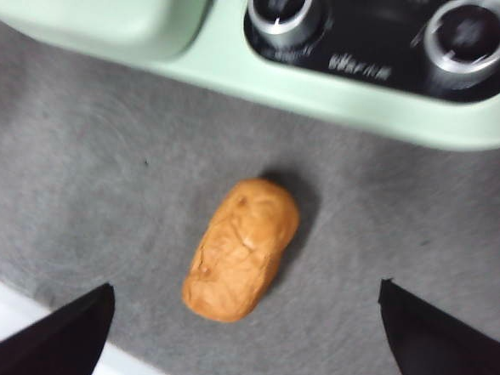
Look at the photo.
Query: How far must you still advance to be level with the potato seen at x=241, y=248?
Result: About 0.09 metres
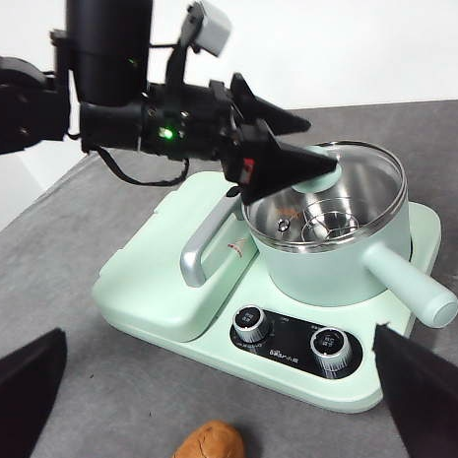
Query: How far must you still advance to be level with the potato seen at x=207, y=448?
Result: About 0.19 metres
